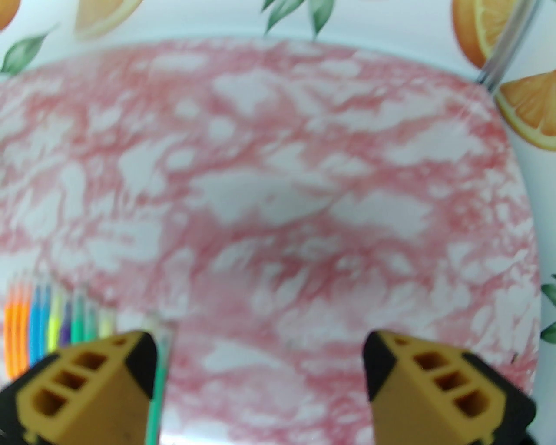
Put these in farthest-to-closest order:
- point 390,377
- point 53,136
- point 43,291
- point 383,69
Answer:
1. point 383,69
2. point 53,136
3. point 43,291
4. point 390,377

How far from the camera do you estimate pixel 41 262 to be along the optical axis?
246 millimetres

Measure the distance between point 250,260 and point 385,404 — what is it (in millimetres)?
191

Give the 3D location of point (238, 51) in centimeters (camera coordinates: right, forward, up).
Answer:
(-3.2, 36.5, 22.5)

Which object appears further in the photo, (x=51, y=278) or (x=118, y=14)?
(x=118, y=14)

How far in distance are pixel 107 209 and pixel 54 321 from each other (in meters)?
0.133

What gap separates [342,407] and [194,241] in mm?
202

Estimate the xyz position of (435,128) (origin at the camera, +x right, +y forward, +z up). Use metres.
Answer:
(0.229, 0.314, 0.107)

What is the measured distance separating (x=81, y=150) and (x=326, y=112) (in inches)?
11.92

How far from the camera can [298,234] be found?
0.260 m

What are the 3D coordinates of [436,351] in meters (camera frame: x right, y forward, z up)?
(0.051, 0.064, -0.041)

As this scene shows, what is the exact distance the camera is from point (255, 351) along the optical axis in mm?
220

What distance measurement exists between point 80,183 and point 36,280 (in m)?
0.127

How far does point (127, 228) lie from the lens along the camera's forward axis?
263mm

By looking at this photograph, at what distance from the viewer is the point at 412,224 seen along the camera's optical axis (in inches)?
10.35

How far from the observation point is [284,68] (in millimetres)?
350

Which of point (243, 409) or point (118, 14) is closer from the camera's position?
point (243, 409)

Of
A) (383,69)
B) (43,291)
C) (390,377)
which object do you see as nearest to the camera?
(390,377)

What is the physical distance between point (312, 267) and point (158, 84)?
29.6 cm

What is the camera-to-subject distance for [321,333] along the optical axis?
0.226m

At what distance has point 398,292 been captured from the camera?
0.237 meters

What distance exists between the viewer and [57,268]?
245 millimetres
